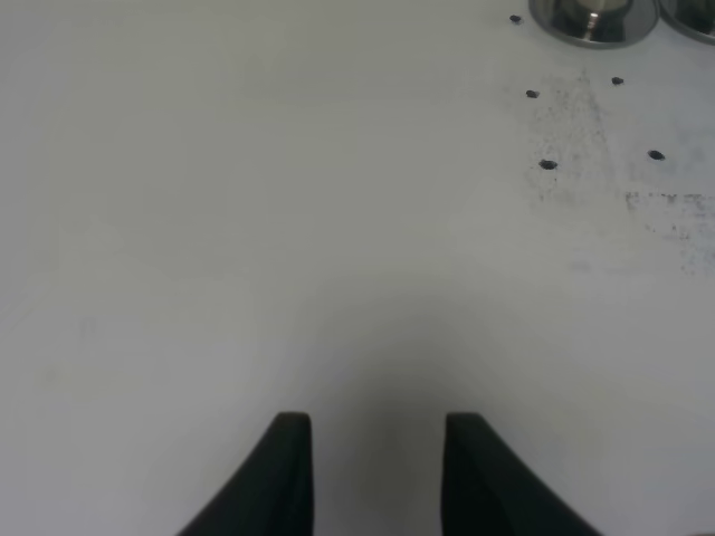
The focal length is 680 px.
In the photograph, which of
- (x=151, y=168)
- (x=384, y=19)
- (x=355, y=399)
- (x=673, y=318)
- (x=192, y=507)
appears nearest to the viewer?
(x=192, y=507)

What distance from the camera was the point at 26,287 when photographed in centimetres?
34.9

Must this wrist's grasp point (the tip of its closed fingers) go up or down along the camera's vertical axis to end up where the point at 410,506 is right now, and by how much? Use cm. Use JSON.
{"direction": "down", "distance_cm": 7.2}

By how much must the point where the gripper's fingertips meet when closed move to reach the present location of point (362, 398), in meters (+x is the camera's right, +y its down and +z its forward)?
(-0.004, 0.030, 0.198)

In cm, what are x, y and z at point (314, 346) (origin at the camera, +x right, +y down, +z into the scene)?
(-2.4, 3.7, 33.6)

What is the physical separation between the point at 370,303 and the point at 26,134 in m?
0.234

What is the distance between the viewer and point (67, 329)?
33.6cm

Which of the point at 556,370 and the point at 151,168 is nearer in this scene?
the point at 556,370

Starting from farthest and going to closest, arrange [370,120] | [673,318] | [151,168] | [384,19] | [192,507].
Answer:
1. [384,19]
2. [370,120]
3. [151,168]
4. [673,318]
5. [192,507]

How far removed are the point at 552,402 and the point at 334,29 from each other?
0.966 ft

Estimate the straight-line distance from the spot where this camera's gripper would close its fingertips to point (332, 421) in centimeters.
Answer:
19.6

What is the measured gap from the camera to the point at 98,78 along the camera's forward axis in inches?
17.25

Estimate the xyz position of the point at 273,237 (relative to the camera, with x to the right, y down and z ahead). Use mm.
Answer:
(-50, -19, 371)

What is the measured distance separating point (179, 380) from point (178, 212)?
0.335 feet

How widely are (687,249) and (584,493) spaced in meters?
0.155

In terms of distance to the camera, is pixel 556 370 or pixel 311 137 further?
pixel 311 137

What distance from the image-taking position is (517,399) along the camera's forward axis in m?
0.325

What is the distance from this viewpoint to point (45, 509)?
0.288 meters

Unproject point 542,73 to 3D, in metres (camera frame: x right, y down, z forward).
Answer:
(0.118, -0.132, 0.451)

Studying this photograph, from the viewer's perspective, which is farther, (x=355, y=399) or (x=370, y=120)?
(x=370, y=120)

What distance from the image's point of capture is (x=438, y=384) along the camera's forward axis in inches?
12.88

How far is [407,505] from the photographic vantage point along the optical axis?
296 millimetres

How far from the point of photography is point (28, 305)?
1.125 feet

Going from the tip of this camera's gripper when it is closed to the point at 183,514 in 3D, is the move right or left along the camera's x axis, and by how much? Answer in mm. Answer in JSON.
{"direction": "left", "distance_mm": 80}

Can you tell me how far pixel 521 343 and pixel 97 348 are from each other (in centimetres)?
20.8

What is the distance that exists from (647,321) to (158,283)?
0.829 ft

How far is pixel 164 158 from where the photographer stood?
401 millimetres
